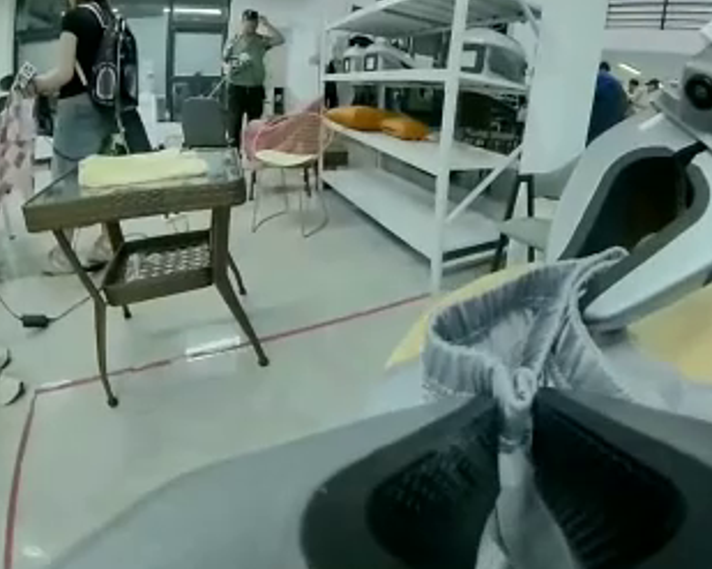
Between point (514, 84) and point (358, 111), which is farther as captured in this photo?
point (358, 111)

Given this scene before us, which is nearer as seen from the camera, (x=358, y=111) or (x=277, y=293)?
(x=277, y=293)

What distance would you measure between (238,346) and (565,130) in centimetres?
170.4

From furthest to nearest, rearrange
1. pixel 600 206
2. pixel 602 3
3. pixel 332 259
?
pixel 332 259 → pixel 602 3 → pixel 600 206

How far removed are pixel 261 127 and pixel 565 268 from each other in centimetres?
309.8

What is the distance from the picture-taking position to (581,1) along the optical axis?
3.232 feet

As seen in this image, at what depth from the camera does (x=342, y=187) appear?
9.065ft

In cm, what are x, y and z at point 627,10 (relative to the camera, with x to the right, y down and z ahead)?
(494.0, -556.6, 410.6)

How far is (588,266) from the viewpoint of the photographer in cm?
12.3

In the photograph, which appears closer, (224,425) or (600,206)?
(600,206)

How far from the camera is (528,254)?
1.569 m

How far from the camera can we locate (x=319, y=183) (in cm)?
320.8

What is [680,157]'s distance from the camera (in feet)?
0.337

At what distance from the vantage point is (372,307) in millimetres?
1665

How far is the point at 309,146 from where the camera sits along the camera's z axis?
292.8cm

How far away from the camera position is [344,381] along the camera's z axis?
1.288m

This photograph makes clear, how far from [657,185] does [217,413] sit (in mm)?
1308

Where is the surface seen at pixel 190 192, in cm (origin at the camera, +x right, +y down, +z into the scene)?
(-45.4, -22.7, 96.0)

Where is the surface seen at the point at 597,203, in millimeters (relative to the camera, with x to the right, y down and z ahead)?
(110, -36, 132)

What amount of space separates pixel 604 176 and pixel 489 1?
1807mm

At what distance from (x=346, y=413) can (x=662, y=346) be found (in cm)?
104.7

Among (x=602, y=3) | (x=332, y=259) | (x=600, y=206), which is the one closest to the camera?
(x=600, y=206)

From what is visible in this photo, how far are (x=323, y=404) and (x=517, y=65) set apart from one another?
1.701 metres
